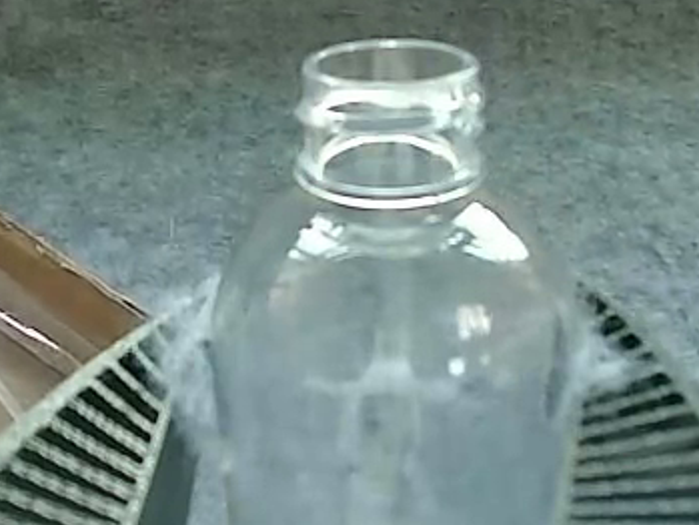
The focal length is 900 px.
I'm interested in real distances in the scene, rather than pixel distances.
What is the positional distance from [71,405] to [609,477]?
0.199ft

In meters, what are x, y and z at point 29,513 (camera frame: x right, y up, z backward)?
(-0.033, -0.026, -0.093)

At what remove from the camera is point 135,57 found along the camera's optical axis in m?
0.359

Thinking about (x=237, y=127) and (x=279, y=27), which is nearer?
(x=237, y=127)

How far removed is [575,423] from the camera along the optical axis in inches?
4.19

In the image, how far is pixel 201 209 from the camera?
30.2cm

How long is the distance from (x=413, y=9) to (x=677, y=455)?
0.348m

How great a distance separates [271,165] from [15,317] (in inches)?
5.30

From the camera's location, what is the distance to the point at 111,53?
0.358 metres

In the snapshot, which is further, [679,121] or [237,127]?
[679,121]

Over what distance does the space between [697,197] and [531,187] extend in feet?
0.207

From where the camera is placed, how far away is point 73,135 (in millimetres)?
318

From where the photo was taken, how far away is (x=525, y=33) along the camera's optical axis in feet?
1.364

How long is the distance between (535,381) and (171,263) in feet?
0.623

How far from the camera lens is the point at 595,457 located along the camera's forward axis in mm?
102

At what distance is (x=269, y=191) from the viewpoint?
0.314 meters

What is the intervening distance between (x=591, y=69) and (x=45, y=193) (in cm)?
24.2

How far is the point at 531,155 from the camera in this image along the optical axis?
351mm

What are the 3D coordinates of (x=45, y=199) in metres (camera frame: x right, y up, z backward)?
(-0.101, 0.021, -0.293)

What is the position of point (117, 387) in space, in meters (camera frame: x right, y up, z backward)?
(-0.029, -0.016, -0.113)
